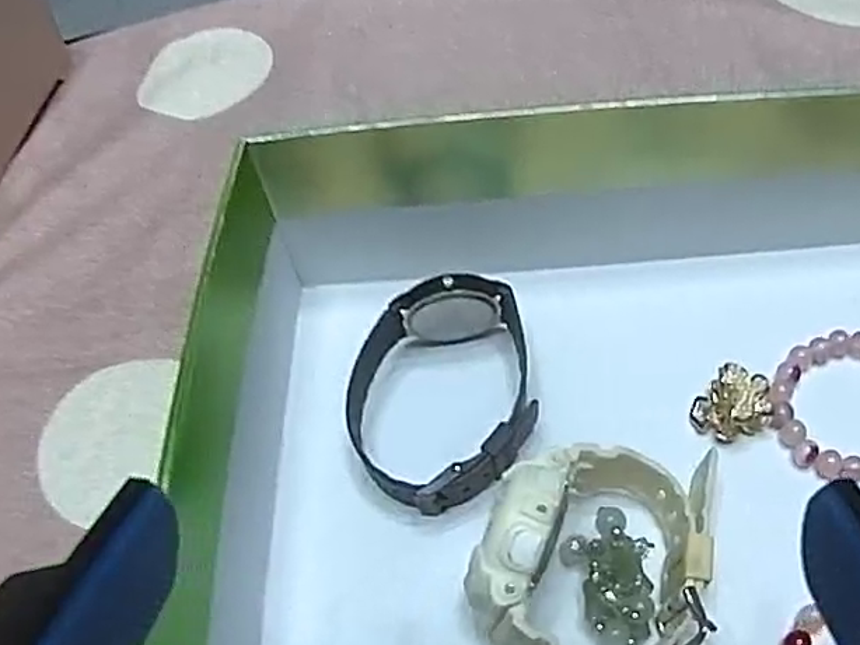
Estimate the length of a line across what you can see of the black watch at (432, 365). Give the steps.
Actual span ~ 6.8 cm
Opposite edges: (417, 286), (459, 504)
Span in pixels = sqrt((459 - 417)**2 + (504 - 286)**2) = 222 px
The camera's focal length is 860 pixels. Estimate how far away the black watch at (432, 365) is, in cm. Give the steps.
Depth = focal length * actual span / span in pixels = 860 * 6.8 / 222 = 26.3 cm
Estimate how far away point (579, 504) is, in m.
0.244
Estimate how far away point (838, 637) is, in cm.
9.6
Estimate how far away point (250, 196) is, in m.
0.255
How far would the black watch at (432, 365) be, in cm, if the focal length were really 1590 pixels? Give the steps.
Depth = focal length * actual span / span in pixels = 1590 * 6.8 / 222 = 48.7 cm
